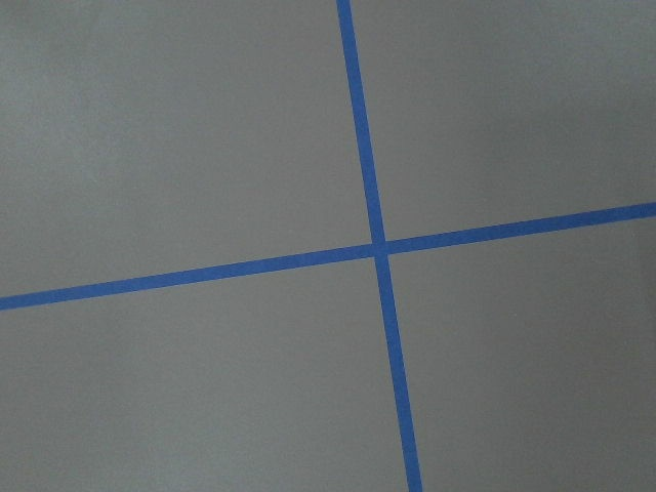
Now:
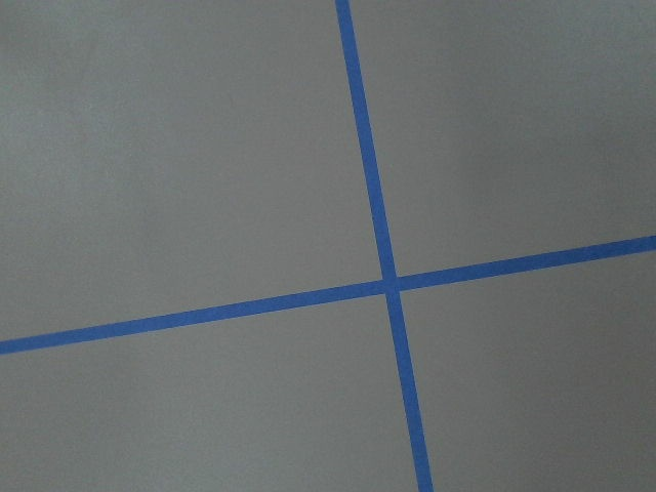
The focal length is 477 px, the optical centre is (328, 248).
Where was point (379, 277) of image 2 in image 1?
[369, 241]
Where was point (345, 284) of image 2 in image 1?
[336, 247]
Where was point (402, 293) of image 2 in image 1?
[390, 256]
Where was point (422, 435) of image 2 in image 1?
[407, 393]
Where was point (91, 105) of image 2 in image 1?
[94, 70]
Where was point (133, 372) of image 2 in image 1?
[129, 329]
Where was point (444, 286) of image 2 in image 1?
[431, 250]
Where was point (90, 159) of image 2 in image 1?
[92, 123]
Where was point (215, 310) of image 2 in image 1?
[210, 270]
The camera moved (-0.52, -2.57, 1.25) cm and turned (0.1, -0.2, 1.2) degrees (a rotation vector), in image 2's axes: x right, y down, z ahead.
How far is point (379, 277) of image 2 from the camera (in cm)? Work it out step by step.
Match in image 1: (369, 241)
Lens distortion: small
Corrected for the turn = (369, 241) rotated by (-0.1, 0.2, -1.2) degrees = (371, 241)
Shift in y = 241 - 277 = -36 px
Pixels from centre = 241 - 248 = -7 px
Depth = (focal length * move down - pixels from centre * move ahead) / shift = (477 * (-2.57) - (-7) * 1.25) / (-36) = (-1225.89 - (-8.75)) / (-36) = -1217.14 / (-36) = 33.8 cm
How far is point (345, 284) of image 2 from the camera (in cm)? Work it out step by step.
Match in image 1: (336, 247)
Lens distortion: small
Corrected for the turn = (336, 247) rotated by (-0.1, 0.2, -1.2) degrees = (338, 248)
Shift in y = 248 - 284 = -36 px
Pixels from centre = 248 - 248 = 0 px
Depth = (focal length * move down - pixels from centre * move ahead) / shift = (477 * (-2.57) - 0 * 1.25) / (-36) = (-1225.89 - 0) / (-36) = -1225.89 / (-36) = 34.1 cm
